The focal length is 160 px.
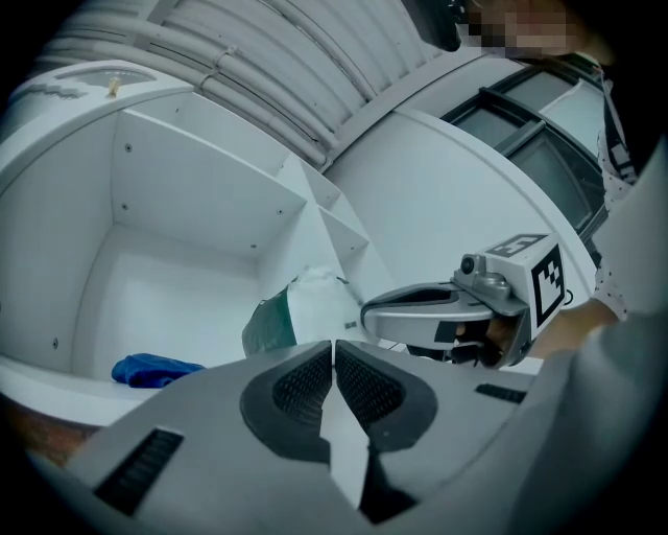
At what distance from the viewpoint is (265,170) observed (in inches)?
19.63

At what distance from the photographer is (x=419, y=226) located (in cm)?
76.6

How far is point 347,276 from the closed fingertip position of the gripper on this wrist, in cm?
45.9

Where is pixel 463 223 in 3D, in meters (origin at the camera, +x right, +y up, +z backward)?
(0.635, 0.201, -0.619)

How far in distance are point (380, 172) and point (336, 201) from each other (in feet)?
1.837

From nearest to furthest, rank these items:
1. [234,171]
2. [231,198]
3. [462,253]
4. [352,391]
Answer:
[352,391] < [234,171] < [231,198] < [462,253]

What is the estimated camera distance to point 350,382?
8.2 centimetres

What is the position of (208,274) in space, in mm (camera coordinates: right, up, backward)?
(-285, -22, -306)

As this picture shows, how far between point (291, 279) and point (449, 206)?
0.842 meters

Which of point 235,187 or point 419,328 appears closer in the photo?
point 419,328

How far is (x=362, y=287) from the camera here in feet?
1.695

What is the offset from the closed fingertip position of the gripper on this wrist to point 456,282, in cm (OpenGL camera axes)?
(12.9, 3.4, -3.8)

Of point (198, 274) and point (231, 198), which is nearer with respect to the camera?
point (231, 198)

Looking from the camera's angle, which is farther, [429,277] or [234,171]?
[429,277]

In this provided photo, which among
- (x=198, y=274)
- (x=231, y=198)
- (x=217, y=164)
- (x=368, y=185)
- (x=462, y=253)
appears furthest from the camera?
(x=368, y=185)

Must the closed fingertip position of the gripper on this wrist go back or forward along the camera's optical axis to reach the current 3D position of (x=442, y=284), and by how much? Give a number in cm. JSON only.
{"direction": "forward", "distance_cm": 4.8}

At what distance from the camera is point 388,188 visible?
926 mm

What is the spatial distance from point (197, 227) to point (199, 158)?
0.506 ft

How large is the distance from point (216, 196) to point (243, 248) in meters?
0.157

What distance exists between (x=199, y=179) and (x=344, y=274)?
49.5 centimetres

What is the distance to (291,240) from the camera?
0.332 metres

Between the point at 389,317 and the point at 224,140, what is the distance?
2.053 feet

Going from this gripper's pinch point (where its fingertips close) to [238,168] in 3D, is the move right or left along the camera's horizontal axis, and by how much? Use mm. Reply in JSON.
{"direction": "left", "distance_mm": 167}

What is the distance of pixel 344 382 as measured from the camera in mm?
84

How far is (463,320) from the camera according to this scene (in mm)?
92

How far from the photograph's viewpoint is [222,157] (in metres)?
0.193

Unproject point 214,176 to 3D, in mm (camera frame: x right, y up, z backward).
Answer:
(-201, 152, -211)
